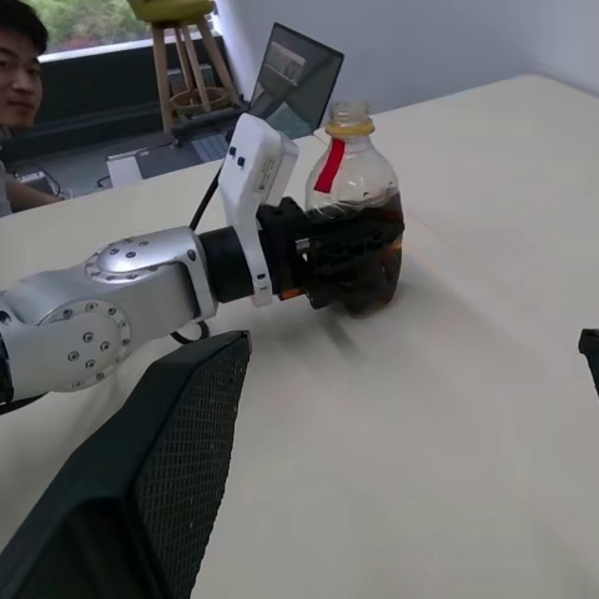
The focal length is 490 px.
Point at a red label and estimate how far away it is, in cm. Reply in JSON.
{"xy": [330, 171], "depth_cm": 32.9}
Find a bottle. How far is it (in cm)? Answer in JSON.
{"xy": [352, 184], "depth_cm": 32.8}
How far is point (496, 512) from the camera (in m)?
0.255
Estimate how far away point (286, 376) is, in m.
0.337
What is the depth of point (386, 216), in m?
0.347
